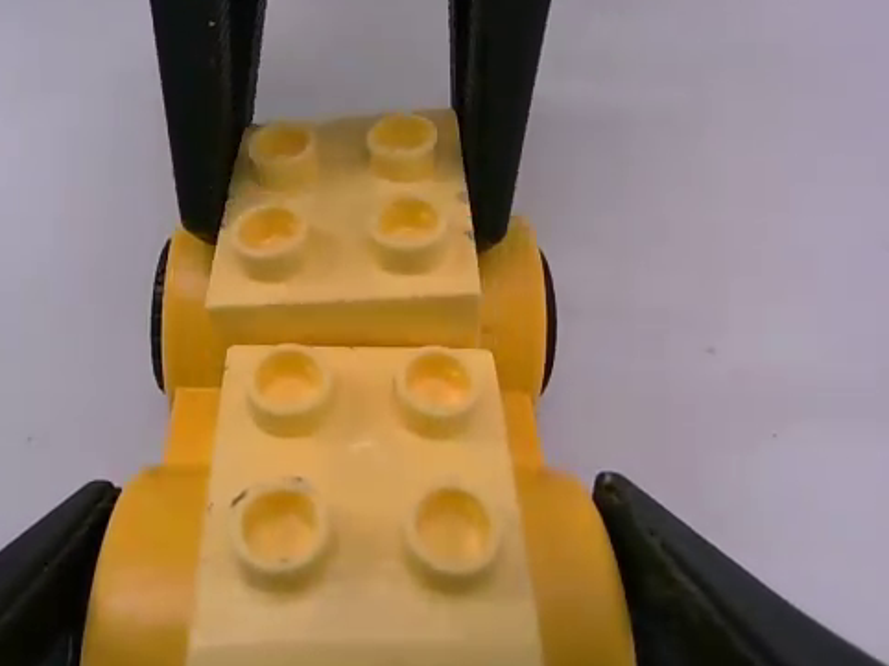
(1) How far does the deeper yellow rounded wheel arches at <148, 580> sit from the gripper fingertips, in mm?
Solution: 32
